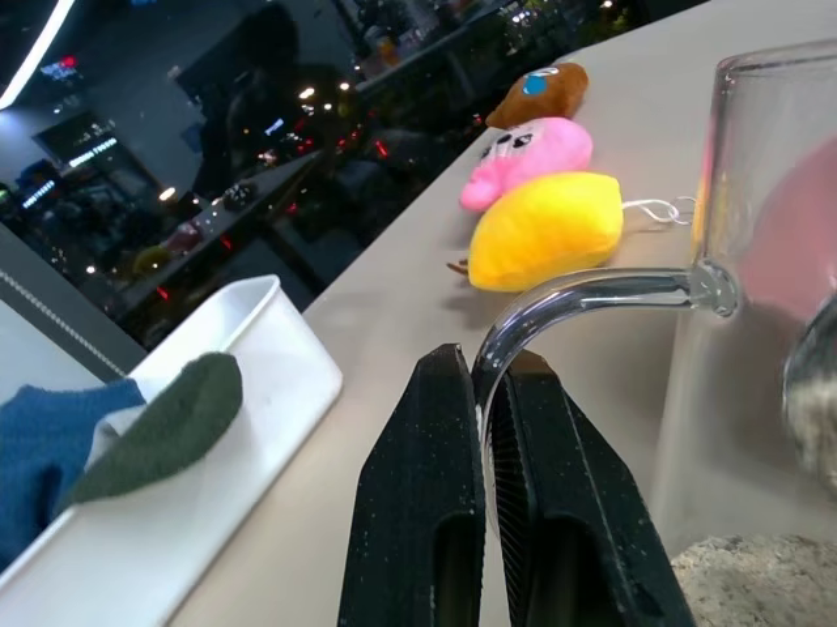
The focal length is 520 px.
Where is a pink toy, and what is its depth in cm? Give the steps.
Pixel: (535, 150)
Endpoints: (469, 181), (587, 133)
Size in pixels = √((587 - 469)² + (181 - 133)²) = 127 px
True size ≈ 9.2 cm
Distance = focal length × true size / size in pixels = 520 × 9.2 / 127 = 37.7 cm
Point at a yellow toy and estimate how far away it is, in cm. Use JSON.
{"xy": [546, 231], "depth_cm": 28.0}
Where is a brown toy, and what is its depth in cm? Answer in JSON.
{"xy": [540, 93], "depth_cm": 48.1}
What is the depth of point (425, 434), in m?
0.068
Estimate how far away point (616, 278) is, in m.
0.081
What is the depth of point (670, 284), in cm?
7.9
